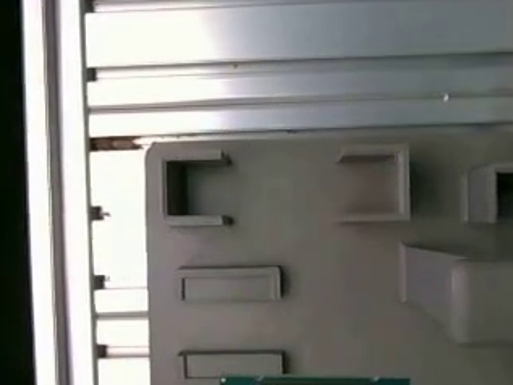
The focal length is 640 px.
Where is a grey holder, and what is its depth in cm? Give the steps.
Position in the image: (484, 301)
Opposite edges: (460, 344), (472, 260)
Span in the image = sqrt((472 - 460)^2 + (344 - 260)^2) = 85 px
Actual span ≈ 2.9 cm
Distance from the camera = focal length * actual span / span in the image = 640 * 2.9 / 85 = 21.8 cm
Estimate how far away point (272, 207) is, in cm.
35.9
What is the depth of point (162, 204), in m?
0.322
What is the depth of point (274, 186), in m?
0.359
